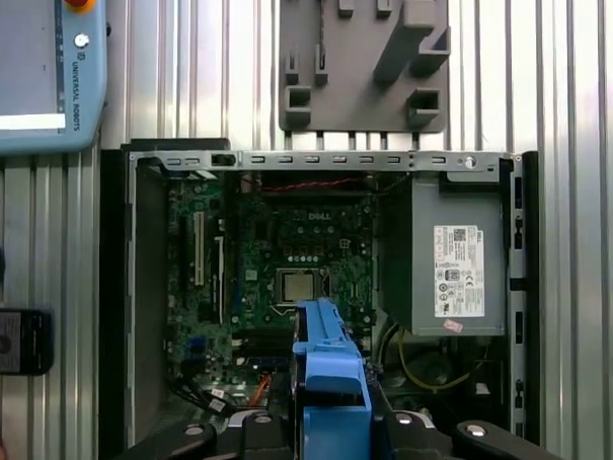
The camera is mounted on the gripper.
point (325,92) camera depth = 49.4 cm
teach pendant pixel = (32,67)
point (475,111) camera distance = 50.4 cm
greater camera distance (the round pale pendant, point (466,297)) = Round pale pendant not found
